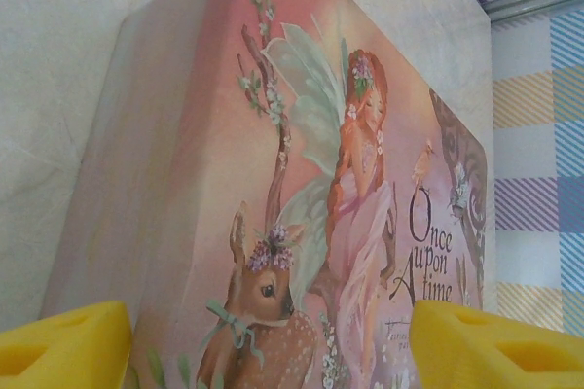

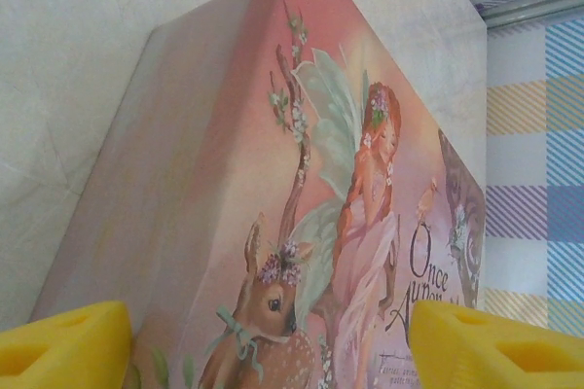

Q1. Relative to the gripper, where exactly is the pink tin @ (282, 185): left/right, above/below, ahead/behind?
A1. right by 0.004 m, up by 0.022 m, forward by 0.029 m

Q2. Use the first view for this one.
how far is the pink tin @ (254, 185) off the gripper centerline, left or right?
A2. left by 0.004 m

